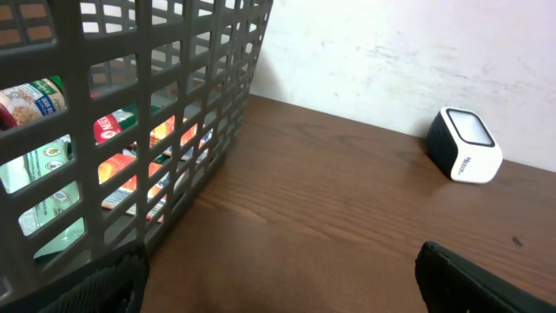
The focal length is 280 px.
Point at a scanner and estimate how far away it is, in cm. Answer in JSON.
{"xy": [464, 145], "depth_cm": 44.5}
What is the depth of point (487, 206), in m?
0.436
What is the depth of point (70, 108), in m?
0.101
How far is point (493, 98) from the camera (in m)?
0.534
